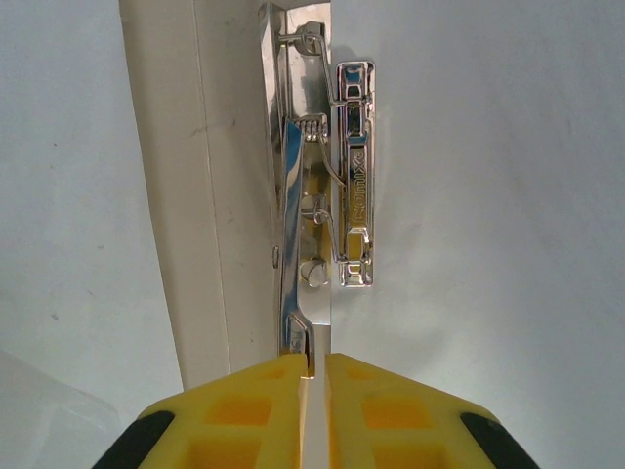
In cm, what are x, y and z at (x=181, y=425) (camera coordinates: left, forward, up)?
(2.1, 6.0, -3.0)

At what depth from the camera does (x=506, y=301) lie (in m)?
0.126

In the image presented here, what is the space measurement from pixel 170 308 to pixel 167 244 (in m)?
0.024

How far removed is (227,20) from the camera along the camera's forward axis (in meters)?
0.106

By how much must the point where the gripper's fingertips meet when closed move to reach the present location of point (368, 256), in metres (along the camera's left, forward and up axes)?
(-0.017, 0.027, 0.027)

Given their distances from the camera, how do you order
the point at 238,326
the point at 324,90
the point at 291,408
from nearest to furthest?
the point at 291,408
the point at 324,90
the point at 238,326

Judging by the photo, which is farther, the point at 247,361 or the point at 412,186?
the point at 247,361

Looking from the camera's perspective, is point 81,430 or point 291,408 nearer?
point 291,408

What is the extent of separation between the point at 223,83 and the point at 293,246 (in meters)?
0.052

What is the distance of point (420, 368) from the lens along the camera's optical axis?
136 mm

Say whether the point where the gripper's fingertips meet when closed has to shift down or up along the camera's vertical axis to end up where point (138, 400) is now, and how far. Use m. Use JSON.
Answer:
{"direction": "down", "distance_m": 0.030}

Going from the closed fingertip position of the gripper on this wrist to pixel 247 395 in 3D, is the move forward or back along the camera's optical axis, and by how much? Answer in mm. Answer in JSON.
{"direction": "back", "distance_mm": 23}

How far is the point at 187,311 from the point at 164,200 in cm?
3.9

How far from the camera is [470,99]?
0.109 meters

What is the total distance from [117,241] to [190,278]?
0.027 metres

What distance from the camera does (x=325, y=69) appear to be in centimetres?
10.3

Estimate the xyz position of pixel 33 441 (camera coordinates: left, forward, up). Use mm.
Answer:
(114, 156, -85)

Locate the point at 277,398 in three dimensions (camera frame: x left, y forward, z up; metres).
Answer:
(0.006, 0.069, -0.030)

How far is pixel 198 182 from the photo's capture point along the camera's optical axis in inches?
4.72

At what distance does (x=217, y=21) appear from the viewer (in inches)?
4.18

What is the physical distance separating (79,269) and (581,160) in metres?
0.164

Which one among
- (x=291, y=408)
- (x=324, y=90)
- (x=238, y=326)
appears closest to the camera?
(x=291, y=408)

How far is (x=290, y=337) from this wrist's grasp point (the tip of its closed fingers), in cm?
1.8

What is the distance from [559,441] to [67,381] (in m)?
0.188

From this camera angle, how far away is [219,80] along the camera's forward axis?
0.111 m

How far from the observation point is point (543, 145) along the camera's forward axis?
11.1 centimetres

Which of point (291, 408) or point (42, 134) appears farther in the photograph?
point (42, 134)
